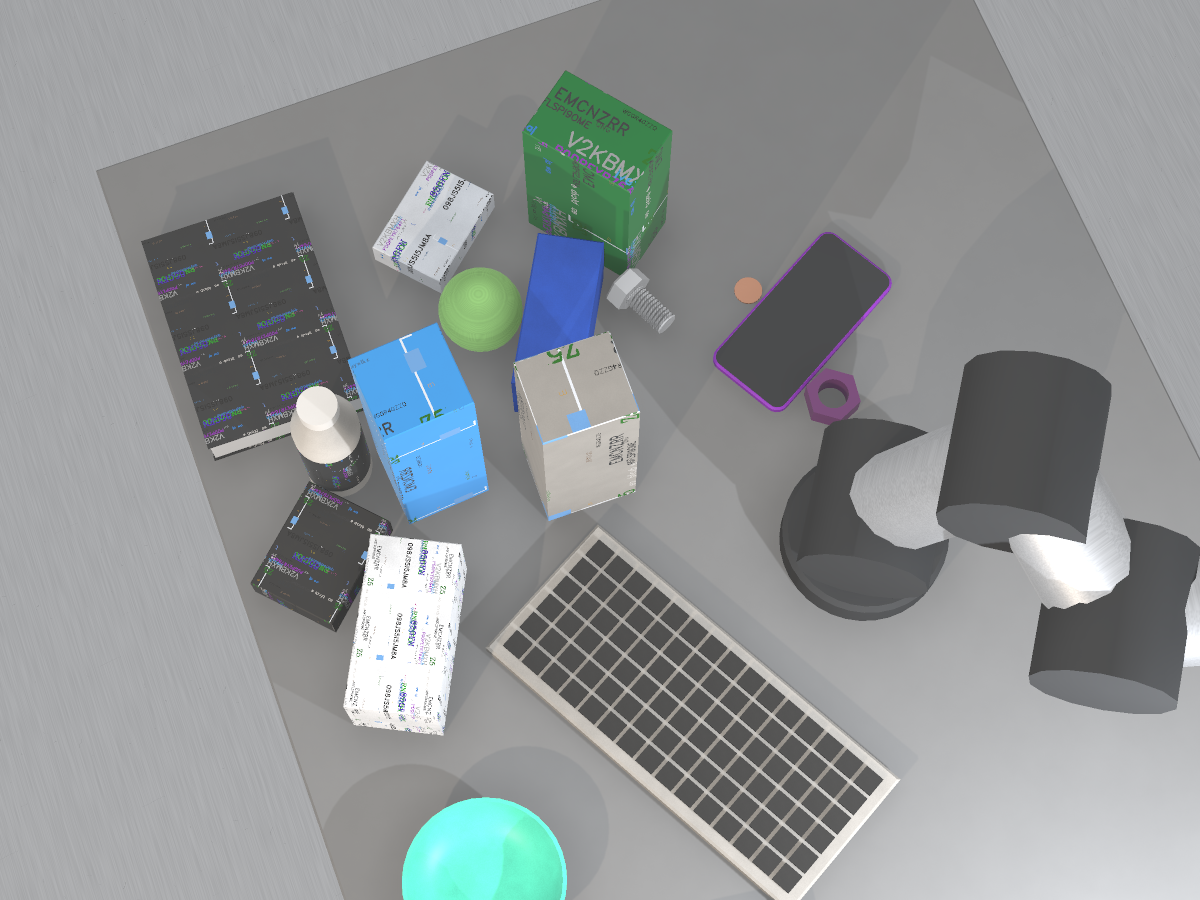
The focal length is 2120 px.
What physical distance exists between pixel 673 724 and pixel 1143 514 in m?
0.408

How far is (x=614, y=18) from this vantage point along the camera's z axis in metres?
1.794

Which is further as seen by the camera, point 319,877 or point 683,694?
point 319,877

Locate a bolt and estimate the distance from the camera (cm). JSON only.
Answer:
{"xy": [639, 299], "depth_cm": 169.0}

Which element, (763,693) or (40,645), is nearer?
(763,693)

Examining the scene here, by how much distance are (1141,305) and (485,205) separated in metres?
1.063

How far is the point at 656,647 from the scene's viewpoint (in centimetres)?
161.3

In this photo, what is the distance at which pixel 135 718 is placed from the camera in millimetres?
2334

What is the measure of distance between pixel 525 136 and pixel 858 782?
54.2 centimetres

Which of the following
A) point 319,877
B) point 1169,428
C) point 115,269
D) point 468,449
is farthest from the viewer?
point 115,269

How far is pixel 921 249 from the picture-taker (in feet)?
5.674

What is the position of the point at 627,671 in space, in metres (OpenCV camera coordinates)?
(0.021, 0.168, 1.605)

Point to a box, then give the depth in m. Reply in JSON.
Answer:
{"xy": [597, 171], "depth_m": 1.566}

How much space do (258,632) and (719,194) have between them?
0.516m

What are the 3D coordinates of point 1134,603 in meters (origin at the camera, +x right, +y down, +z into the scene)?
(0.344, 0.099, 1.362)

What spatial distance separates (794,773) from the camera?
1.581 meters

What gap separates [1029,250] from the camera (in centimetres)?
172.9

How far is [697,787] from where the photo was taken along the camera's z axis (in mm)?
1578

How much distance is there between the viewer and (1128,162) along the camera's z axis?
8.340ft
